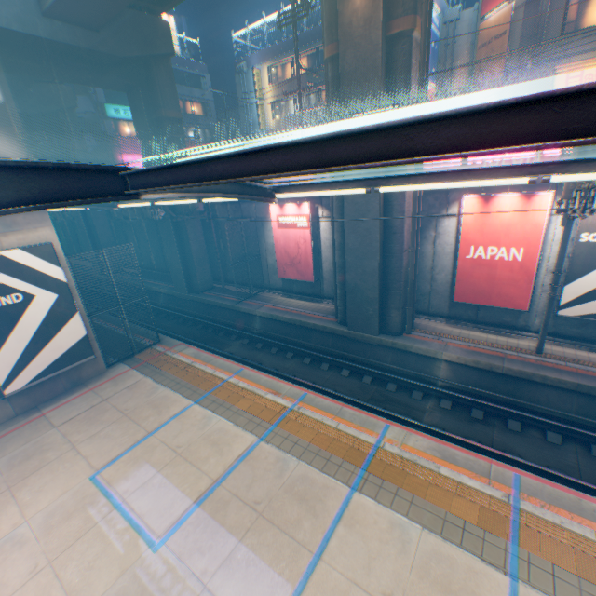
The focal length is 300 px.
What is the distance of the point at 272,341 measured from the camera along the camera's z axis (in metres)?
15.6

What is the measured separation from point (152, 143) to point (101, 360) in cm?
1298

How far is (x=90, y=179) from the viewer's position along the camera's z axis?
370 cm

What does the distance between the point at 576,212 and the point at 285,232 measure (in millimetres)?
12493

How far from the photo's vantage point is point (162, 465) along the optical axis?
7.93 m

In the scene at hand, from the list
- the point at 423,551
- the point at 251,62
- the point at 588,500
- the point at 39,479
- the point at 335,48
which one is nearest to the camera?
the point at 423,551

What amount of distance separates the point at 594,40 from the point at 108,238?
36.5 meters

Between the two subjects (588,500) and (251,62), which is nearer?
(588,500)

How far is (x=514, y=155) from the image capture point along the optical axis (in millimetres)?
10898

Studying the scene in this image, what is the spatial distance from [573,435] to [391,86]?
12.5 m

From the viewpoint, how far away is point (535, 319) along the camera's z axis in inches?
472

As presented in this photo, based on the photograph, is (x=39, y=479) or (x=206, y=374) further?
(x=206, y=374)

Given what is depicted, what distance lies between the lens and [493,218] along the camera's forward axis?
11.1 meters

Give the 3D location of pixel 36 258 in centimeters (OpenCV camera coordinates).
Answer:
(-832, -126, 949)

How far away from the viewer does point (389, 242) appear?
11945 millimetres

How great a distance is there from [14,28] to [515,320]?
2296 centimetres

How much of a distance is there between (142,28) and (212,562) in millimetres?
21793

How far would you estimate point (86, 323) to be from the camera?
11.7 m

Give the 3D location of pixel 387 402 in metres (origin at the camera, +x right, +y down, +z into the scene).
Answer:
(3.36, 3.92, 11.15)

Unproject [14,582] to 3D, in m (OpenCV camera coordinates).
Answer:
(-5.46, 5.47, 5.73)

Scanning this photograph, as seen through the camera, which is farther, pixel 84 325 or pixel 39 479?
pixel 84 325

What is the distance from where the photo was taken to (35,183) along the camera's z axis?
3.29 m

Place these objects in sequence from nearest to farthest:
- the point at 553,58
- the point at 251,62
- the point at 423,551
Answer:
1. the point at 423,551
2. the point at 553,58
3. the point at 251,62
